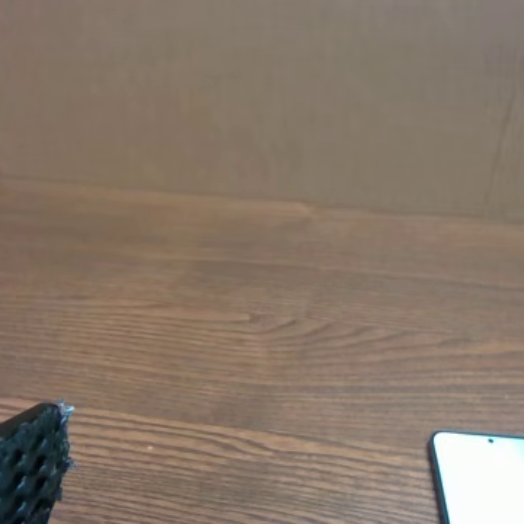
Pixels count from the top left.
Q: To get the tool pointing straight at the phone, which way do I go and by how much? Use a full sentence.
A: Aligning the claw with the phone in the tool frame takes 11.6 centimeters right and 16.3 centimeters down.
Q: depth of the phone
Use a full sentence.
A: The range from the camera to the phone is 26.9 centimeters.
